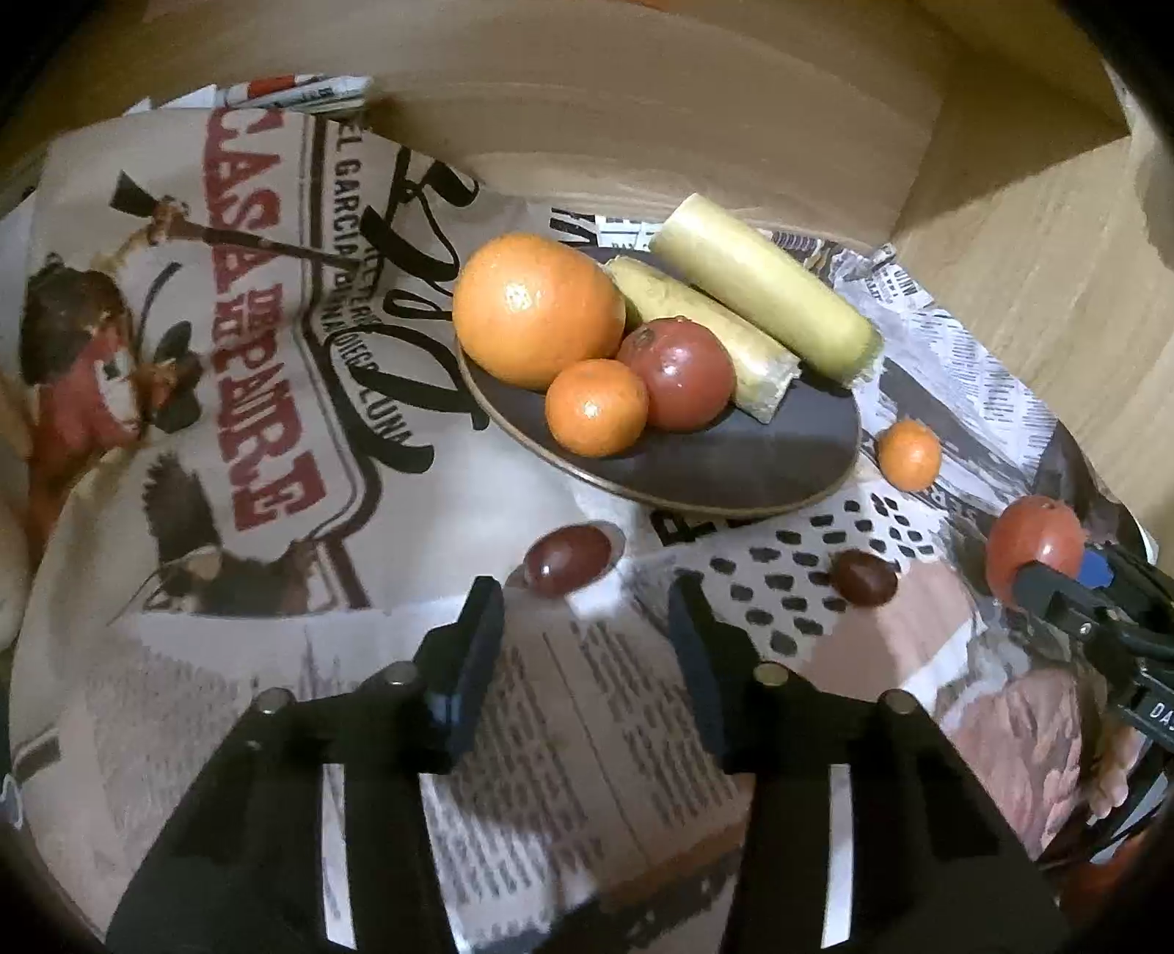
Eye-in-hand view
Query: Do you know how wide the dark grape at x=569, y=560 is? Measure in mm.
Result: around 19 millimetres
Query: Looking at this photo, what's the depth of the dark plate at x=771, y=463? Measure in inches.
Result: around 6.8 inches
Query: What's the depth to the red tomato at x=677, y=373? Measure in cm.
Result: around 15.2 centimetres
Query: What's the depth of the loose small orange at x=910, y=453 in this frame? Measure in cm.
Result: around 17.7 centimetres
